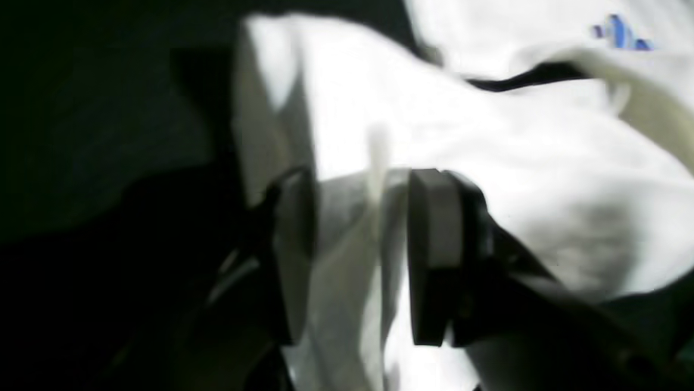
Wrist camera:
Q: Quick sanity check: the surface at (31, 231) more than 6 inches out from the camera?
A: No
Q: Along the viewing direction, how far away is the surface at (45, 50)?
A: 12.7 centimetres, roughly.
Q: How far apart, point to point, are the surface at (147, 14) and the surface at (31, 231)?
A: Best guess: 7.7 centimetres.
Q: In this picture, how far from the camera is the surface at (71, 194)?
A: 12.6 centimetres or so.
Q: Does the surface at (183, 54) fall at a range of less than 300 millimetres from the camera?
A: Yes
